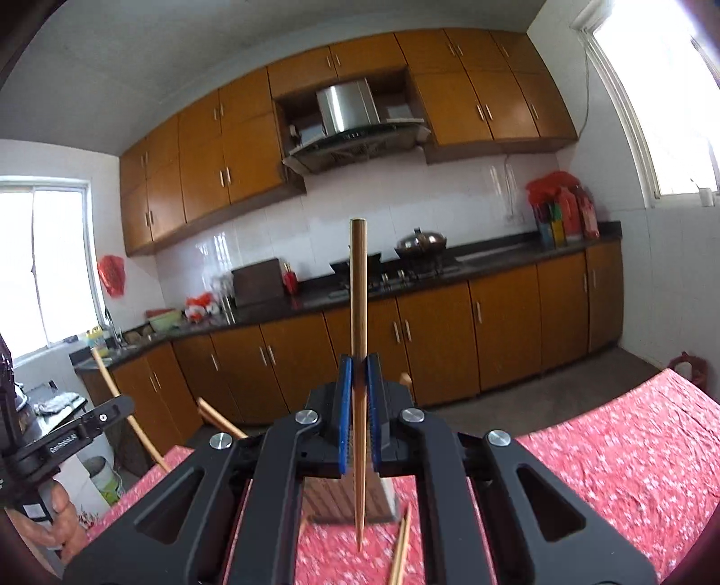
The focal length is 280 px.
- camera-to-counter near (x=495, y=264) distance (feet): 4.5
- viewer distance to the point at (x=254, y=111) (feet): 4.9
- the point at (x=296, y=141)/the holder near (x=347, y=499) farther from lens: point at (x=296, y=141)
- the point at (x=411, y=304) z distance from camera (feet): 4.6
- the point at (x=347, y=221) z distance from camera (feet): 6.3
